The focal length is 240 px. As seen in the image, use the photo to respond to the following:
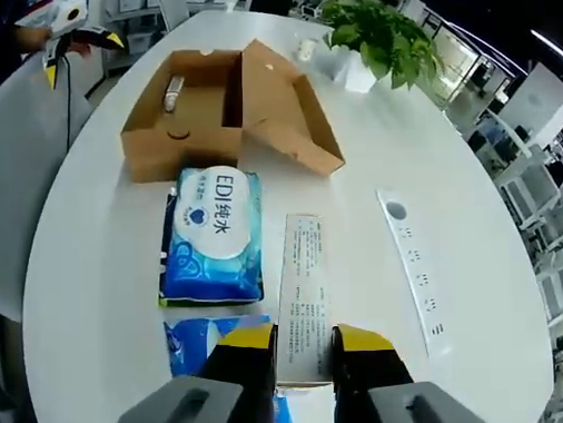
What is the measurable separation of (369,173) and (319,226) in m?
0.298

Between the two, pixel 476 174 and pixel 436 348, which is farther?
pixel 476 174

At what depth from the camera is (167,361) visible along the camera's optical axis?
0.185 m

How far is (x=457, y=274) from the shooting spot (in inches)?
12.78

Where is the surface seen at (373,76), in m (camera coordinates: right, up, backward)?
(0.253, 0.394, -0.558)

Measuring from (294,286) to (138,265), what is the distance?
20.8 cm

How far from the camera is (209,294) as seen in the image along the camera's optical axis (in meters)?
0.206

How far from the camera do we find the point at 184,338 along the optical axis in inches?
6.52

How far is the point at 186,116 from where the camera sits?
15.12 inches

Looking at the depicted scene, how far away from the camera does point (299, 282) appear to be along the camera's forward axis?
124 millimetres

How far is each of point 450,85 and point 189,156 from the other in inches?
264.81

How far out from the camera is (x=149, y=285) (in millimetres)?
225

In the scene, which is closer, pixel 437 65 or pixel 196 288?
pixel 196 288

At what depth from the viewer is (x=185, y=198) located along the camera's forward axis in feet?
0.716

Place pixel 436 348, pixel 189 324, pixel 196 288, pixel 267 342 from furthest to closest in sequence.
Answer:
pixel 436 348
pixel 196 288
pixel 189 324
pixel 267 342

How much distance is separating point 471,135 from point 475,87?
291.4 centimetres

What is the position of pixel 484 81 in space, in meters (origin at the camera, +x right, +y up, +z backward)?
(4.922, 3.352, -3.509)

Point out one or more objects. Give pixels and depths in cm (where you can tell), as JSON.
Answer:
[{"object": "blue wipes pack", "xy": [213, 233], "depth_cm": 20.5}, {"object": "white power strip", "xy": [414, 269], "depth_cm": 31.1}, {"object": "shoe box", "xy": [227, 116]}, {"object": "white carton", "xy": [304, 296], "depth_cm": 11.7}]
